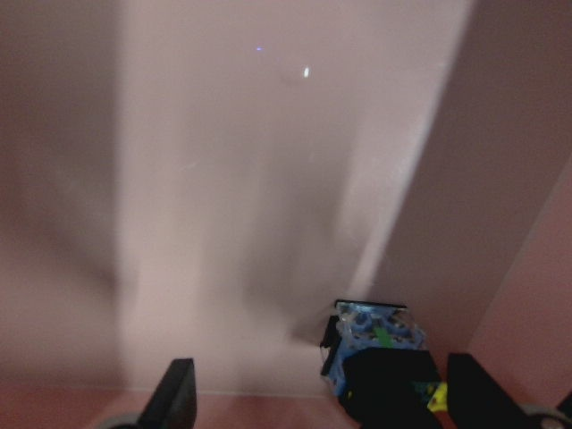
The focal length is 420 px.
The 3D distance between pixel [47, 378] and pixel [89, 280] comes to 5.8 centimeters.
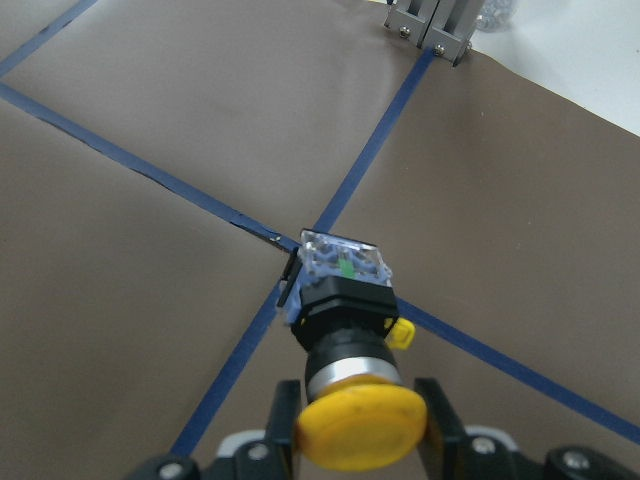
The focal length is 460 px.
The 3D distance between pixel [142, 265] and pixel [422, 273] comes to 16.8 centimeters.
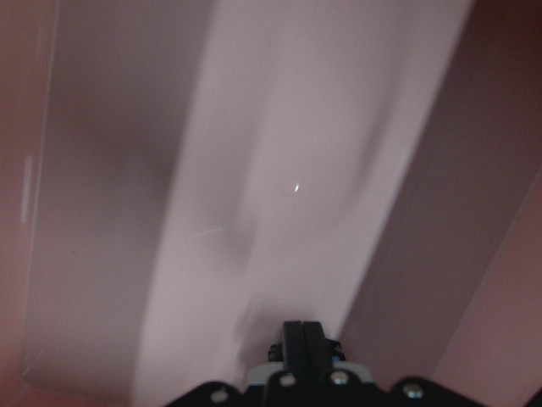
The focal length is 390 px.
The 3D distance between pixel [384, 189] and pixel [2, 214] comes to 16.4 centimeters.
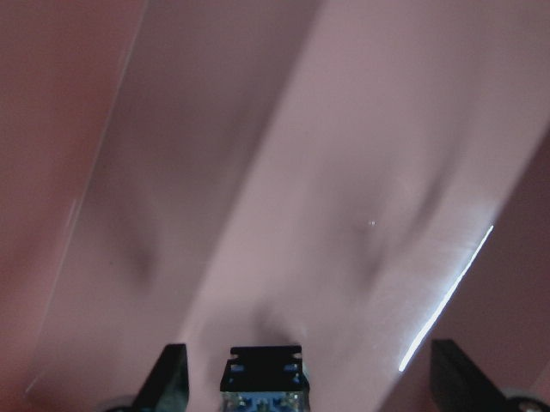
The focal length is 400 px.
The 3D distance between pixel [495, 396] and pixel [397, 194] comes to 7.9 centimeters.
